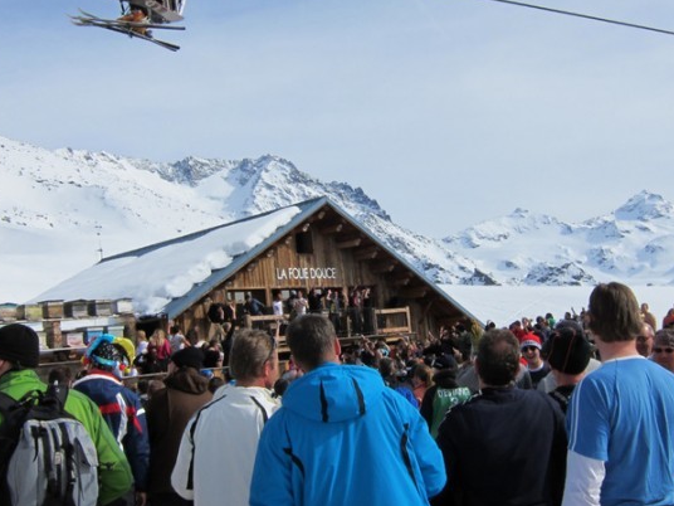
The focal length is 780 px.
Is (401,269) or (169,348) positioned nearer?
(169,348)

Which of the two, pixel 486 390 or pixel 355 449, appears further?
pixel 486 390

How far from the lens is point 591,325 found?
3.46m

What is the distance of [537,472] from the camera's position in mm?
3672

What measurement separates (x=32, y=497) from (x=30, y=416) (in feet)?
1.08

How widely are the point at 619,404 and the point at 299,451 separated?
135 cm

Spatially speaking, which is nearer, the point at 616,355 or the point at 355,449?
the point at 355,449

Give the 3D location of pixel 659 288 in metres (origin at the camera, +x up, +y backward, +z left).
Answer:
(-1.75, -37.80, -15.62)

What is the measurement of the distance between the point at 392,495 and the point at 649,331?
12.7ft

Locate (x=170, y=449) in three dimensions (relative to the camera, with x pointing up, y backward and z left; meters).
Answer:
(-1.45, -5.82, 1.23)

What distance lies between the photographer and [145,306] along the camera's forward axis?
1697 cm

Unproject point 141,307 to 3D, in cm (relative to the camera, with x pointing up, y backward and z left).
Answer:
(-119, -1702, 422)

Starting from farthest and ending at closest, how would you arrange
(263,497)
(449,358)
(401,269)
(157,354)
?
(401,269) → (157,354) → (449,358) → (263,497)

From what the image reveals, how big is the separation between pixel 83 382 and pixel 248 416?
1794mm

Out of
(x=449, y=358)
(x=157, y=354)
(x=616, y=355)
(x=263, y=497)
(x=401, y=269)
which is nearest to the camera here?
(x=263, y=497)

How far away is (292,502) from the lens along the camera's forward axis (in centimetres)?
287

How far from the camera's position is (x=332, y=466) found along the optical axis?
9.39 feet

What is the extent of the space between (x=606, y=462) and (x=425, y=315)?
1892 cm

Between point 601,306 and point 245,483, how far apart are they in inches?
79.0

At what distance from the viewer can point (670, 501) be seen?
10.8ft

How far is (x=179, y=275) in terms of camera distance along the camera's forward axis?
17.4m

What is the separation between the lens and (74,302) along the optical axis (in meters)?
15.7

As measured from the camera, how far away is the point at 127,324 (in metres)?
15.9
